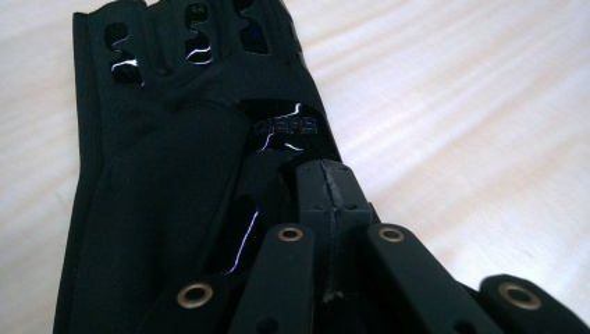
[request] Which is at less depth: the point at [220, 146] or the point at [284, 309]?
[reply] point at [284, 309]
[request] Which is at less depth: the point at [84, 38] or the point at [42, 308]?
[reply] point at [42, 308]
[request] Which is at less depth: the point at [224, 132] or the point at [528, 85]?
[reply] point at [224, 132]
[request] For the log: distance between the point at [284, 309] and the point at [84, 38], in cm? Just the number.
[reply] 14.9
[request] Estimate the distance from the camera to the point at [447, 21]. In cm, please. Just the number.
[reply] 16.1
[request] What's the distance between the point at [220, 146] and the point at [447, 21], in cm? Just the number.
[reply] 13.9
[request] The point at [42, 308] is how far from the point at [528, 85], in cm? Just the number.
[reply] 21.9
